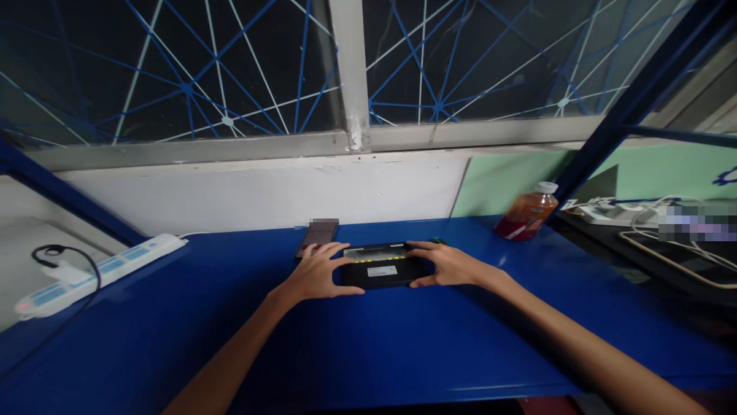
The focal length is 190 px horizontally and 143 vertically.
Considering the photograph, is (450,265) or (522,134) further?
(522,134)

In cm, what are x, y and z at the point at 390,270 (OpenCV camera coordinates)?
(4.1, 15.9, 37.2)

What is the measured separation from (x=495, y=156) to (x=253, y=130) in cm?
55.2

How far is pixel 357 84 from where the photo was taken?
351mm

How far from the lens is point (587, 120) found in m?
0.482

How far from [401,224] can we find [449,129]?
353 mm

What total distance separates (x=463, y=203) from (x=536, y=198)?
15.4cm

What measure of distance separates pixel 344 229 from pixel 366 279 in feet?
0.650

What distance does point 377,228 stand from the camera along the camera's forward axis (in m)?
0.544

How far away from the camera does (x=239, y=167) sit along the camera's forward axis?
433 mm

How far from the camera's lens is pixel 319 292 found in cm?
30.5

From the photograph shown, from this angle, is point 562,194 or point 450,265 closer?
point 450,265

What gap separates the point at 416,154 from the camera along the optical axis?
445 mm

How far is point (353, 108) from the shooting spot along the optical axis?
383mm

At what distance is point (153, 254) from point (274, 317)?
448 mm

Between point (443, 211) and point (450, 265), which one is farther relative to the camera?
point (443, 211)

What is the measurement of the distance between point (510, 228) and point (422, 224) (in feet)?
0.685

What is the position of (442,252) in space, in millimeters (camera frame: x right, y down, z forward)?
(126, 102, 330)

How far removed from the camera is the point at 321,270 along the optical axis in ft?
1.079

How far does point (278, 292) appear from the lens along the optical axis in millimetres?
298

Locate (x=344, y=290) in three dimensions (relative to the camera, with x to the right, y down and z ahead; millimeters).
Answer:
(-41, 184, 327)
